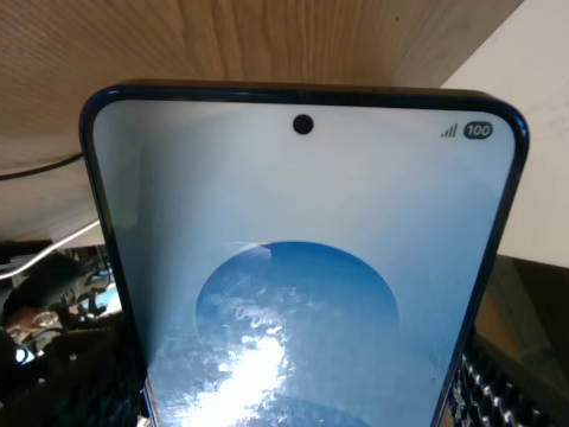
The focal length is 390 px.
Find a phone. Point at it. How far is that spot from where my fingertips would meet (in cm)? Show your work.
Where the fingertips would meet: pixel (295, 350), depth ~ 9.5 cm
Phone: pixel (302, 202), depth ~ 6.9 cm
Forward = object depth - fingertip depth = 6.9 - 9.5 = -2.6 cm
Right of the fingertips ~ 0.2 cm
Down from the fingertips ~ -3.6 cm
Total distance = sqrt(forward**2 + right**2 + down**2) = sqrt((-2.6)**2 + 0.2**2 + (-3.6)**2) = 4.4 cm
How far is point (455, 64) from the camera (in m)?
0.60
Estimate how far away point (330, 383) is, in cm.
9.0
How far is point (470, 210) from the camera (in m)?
0.07
